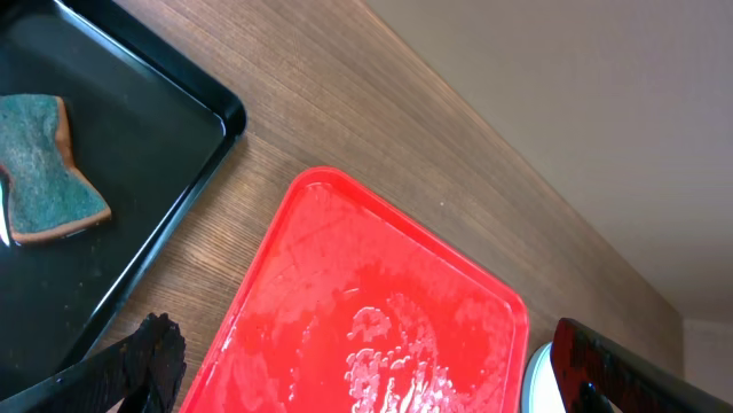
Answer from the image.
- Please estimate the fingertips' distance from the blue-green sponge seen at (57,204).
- Approximately 0.251m
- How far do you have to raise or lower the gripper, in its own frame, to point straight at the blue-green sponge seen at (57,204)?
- 0.032m down
